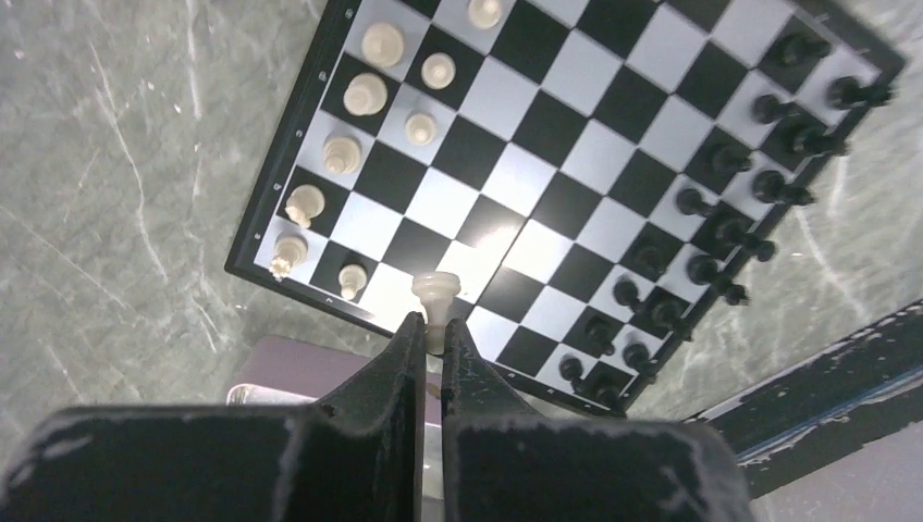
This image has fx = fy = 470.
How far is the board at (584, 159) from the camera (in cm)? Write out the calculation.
True size ≈ 28.3 cm
Opposite edges: (310, 49), (768, 233)
Apparent size = √((768 − 310)² + (233 − 49)²) = 494 px
Depth = focal length × true size ÷ apparent size = 470 × 28.3 ÷ 494 = 26.9 cm
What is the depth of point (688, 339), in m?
0.315
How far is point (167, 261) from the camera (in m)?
0.281
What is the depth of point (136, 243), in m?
0.275
